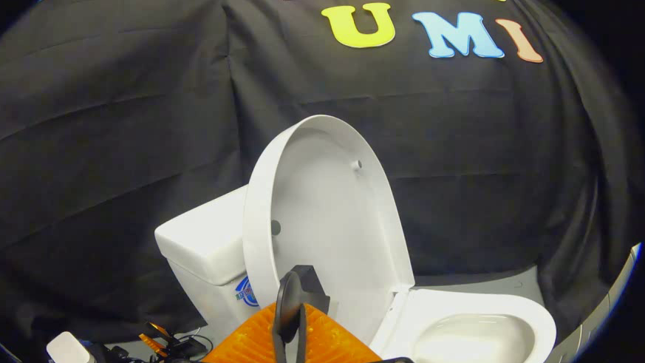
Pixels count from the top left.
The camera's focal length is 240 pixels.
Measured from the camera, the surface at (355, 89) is 92.7 cm away.
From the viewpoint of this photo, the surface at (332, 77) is 93.5 cm away.
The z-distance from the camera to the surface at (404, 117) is 90.1 cm.
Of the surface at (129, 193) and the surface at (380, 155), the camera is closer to the surface at (129, 193).
